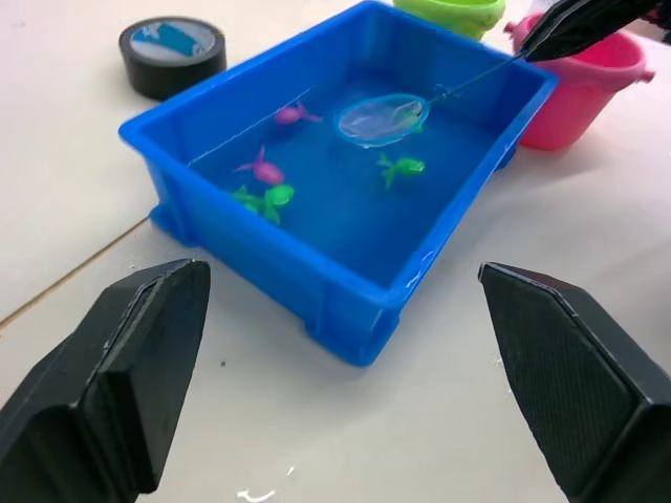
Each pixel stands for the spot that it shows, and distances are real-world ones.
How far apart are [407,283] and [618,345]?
130 millimetres

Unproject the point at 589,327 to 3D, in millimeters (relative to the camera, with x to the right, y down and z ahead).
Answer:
(40, 12, 64)

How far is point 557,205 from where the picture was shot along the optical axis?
1.155 ft

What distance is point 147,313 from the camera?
66 mm

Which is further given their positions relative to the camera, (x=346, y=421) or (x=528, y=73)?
(x=528, y=73)

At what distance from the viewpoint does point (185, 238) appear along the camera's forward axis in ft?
0.86

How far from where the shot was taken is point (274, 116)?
0.33 metres

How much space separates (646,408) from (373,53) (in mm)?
403

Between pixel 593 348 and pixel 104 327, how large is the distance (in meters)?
0.07

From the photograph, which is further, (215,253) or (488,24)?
(488,24)

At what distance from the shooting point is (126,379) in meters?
0.06

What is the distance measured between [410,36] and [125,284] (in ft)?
1.21

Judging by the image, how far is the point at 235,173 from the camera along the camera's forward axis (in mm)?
301

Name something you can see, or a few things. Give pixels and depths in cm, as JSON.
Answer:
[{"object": "pink bucket", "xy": [587, 94], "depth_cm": 33.6}]

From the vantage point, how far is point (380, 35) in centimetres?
38.1

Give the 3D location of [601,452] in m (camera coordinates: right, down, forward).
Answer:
(0.040, 0.031, 0.061)

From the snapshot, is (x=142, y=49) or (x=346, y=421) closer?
(x=346, y=421)

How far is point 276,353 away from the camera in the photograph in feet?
0.79
